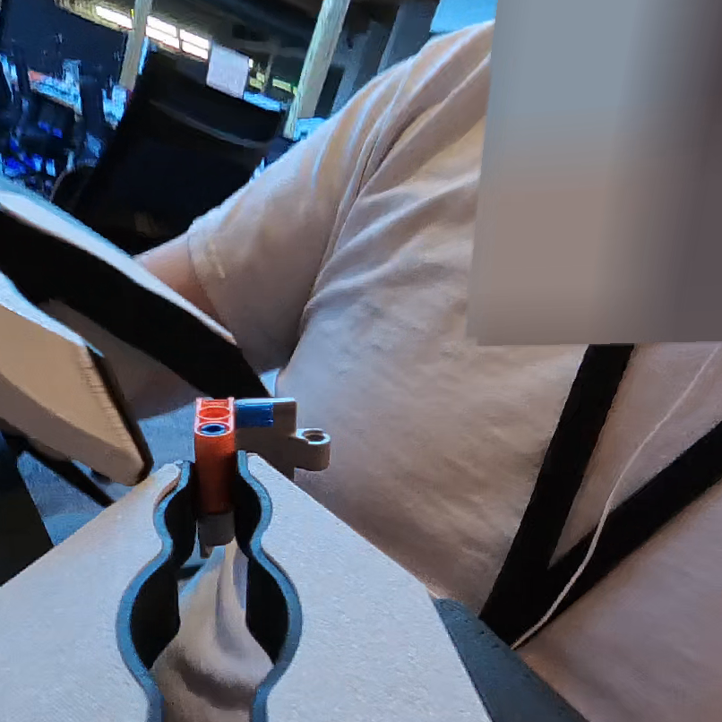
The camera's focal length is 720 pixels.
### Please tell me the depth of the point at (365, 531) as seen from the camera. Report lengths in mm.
About 321 millimetres.

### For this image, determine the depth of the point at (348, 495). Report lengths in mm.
About 328 millimetres.

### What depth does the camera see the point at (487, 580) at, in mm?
About 295 millimetres.

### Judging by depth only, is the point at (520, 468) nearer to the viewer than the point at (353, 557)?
No.

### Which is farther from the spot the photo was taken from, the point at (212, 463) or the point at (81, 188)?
The point at (81, 188).

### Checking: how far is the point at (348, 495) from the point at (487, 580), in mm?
About 71 millimetres.

